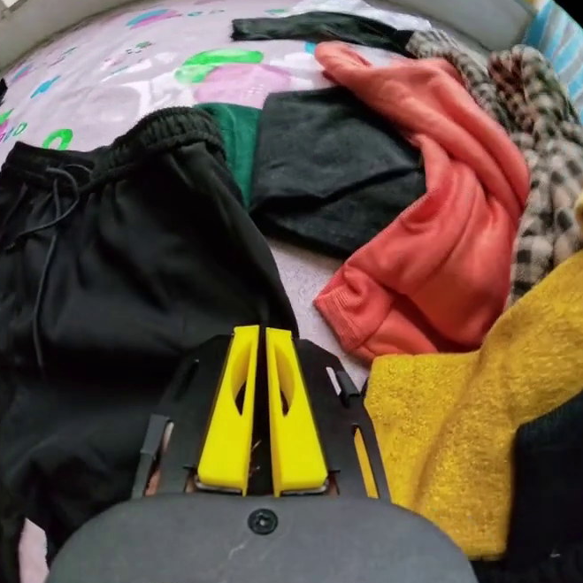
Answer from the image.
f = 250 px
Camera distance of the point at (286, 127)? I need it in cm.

24.5

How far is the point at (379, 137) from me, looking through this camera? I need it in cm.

23.4

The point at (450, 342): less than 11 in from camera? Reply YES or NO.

YES

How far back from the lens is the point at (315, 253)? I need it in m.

0.227

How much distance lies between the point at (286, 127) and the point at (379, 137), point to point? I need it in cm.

9.8

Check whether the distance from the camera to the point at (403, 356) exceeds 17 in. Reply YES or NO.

NO

